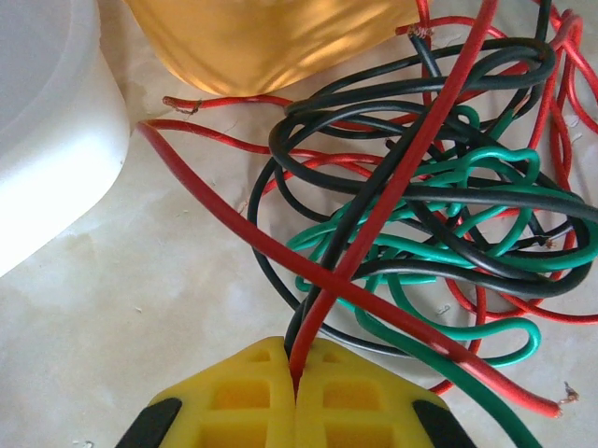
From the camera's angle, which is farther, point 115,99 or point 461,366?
point 115,99

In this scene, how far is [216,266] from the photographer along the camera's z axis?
143 millimetres

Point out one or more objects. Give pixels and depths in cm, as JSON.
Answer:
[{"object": "white plastic tray", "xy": [47, 140], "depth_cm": 9.2}]

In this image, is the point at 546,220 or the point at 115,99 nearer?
the point at 115,99

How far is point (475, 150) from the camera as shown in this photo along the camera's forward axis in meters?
0.107

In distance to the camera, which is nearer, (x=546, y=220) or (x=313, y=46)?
(x=313, y=46)

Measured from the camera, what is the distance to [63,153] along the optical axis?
0.105 metres

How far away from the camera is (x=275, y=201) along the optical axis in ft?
0.499

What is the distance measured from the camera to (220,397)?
2.69 inches

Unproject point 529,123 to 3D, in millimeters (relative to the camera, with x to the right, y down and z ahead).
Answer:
(112, -49, 172)

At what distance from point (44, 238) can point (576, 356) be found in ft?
0.676

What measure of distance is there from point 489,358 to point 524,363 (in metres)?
0.016

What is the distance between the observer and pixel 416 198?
0.078 metres

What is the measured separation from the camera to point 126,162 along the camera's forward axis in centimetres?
15.3

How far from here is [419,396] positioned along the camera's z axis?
0.214 ft

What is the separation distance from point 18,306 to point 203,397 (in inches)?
4.30

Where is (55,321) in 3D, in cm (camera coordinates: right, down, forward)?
(-8.7, 3.5, 13.3)

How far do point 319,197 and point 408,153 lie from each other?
0.084 meters
